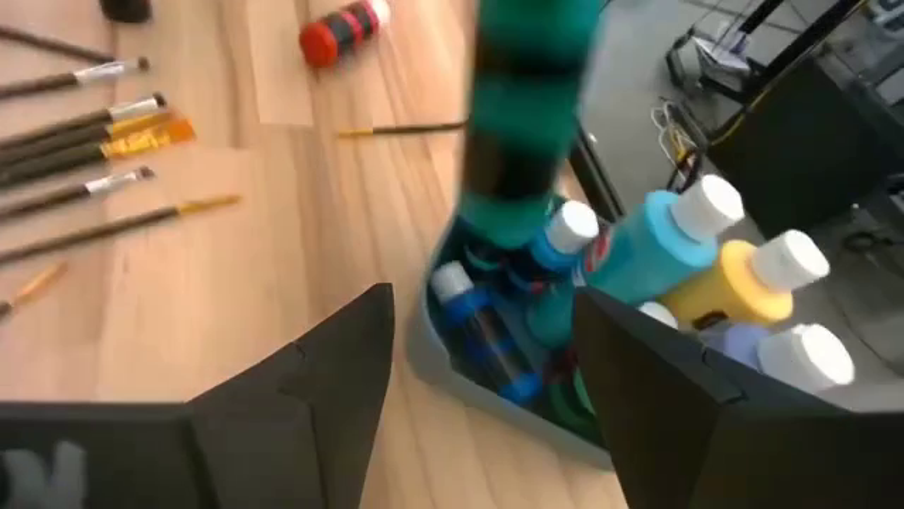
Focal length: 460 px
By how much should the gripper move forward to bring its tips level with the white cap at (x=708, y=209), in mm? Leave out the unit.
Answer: 117
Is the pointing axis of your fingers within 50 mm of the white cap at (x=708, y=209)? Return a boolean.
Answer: False
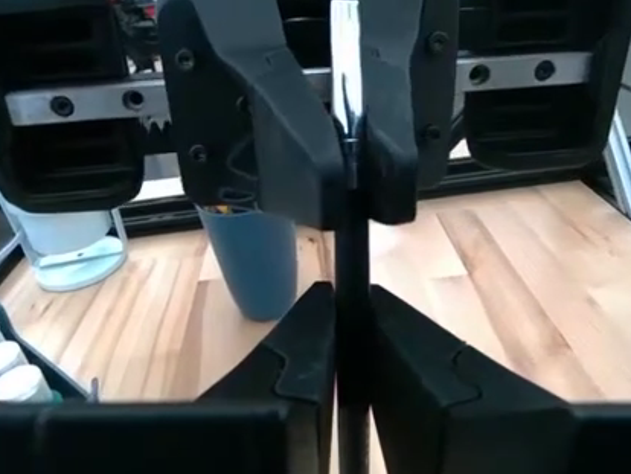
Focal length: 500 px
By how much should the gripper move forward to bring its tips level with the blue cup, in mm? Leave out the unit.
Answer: 278
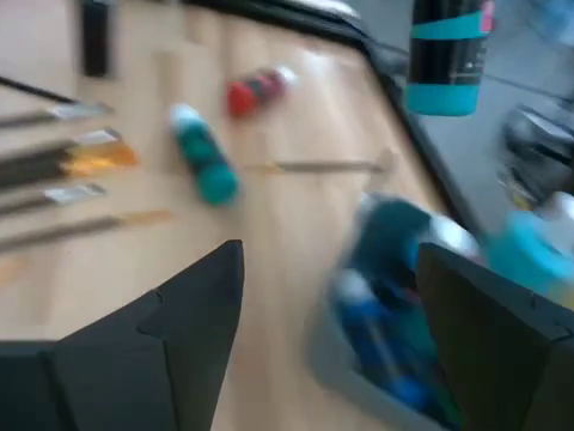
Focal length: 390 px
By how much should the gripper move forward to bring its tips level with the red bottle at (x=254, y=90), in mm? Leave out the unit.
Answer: 340
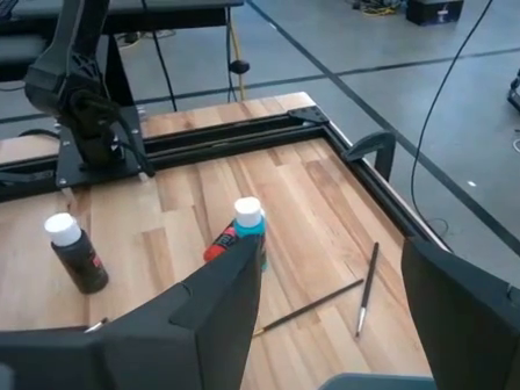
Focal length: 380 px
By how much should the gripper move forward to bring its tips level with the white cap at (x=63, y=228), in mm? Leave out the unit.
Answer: 238
